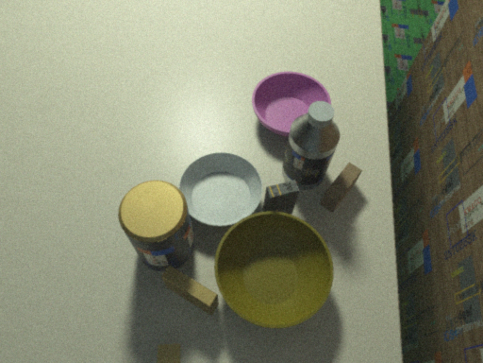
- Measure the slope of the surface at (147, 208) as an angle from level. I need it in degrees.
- About 0 degrees.
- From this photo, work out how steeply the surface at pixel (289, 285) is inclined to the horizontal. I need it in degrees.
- About 0 degrees.
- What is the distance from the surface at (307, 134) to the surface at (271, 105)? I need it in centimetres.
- About 17.2 centimeters.
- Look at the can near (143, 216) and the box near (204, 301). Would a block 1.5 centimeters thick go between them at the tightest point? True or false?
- False.
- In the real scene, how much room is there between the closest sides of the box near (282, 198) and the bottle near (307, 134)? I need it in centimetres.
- About 2.7 centimeters.
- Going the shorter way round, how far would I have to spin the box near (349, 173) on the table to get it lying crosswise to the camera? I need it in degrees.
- About 51 degrees.
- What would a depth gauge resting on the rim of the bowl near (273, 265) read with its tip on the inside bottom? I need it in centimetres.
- About 4.4 centimeters.
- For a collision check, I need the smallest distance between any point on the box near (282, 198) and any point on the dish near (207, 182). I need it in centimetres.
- About 0.4 centimeters.
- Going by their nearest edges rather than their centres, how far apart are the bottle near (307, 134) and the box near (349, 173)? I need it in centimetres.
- About 1.7 centimeters.
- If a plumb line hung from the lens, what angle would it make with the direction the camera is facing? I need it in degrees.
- About 30 degrees.
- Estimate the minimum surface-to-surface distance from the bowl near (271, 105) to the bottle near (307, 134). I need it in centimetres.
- About 0.9 centimeters.
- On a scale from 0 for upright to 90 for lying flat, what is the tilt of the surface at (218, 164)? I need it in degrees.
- About 33 degrees.
